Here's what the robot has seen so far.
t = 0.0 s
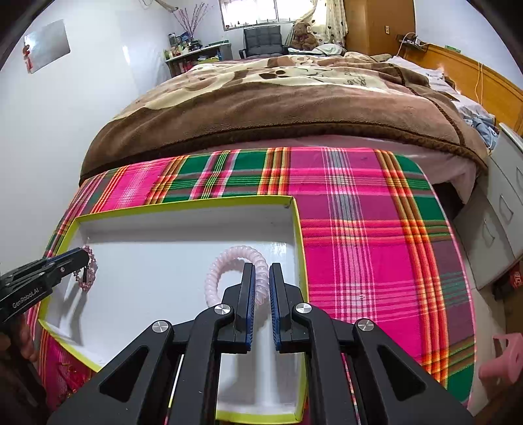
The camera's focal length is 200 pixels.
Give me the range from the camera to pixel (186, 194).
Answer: 219 mm
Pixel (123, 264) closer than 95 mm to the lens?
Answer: no
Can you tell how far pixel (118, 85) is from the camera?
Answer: 1157 mm
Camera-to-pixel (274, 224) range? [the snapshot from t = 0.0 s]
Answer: 164 mm
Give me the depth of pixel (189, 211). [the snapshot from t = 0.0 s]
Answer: 168 mm
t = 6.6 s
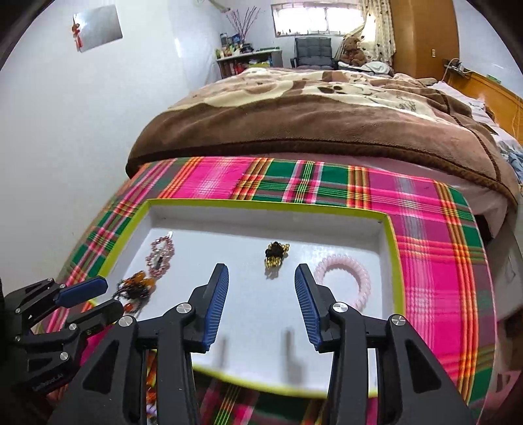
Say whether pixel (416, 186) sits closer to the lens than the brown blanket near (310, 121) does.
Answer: yes
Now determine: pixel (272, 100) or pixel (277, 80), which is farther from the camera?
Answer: pixel (277, 80)
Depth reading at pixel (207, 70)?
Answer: 1826 mm
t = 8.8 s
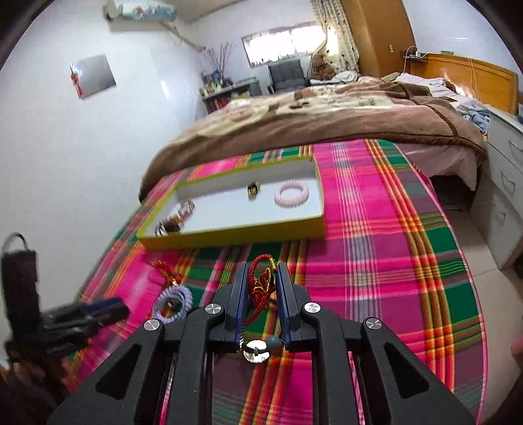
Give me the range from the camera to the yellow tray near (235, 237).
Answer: 236 mm
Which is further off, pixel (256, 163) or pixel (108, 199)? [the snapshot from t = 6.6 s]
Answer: pixel (108, 199)
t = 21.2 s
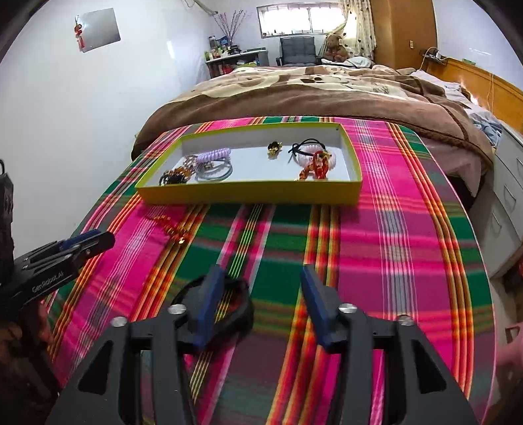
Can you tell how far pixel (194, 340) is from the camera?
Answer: 63 mm
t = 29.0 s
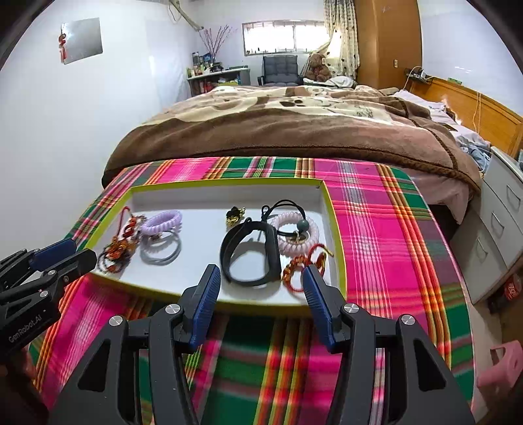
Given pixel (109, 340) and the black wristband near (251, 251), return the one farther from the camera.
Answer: the black wristband near (251, 251)
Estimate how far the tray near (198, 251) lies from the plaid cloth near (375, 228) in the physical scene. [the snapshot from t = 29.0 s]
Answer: 200 mm
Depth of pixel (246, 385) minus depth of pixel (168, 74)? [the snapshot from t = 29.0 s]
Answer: -1558 mm
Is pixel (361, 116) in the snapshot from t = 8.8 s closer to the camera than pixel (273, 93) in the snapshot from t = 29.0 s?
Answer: yes
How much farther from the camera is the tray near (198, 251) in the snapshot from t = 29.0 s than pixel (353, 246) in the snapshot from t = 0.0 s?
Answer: 52 mm
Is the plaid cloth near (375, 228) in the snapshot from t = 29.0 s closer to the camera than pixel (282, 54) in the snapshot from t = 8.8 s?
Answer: yes
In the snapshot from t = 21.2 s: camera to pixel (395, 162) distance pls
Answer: 246 mm
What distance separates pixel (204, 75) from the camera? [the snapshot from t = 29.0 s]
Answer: 2018 mm
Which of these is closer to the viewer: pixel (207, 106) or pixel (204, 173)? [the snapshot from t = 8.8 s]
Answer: pixel (204, 173)
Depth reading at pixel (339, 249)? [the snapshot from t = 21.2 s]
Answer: 169 mm
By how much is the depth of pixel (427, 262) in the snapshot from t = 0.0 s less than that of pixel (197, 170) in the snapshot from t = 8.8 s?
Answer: 366 mm
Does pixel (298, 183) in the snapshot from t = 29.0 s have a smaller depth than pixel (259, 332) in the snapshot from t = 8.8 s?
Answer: no
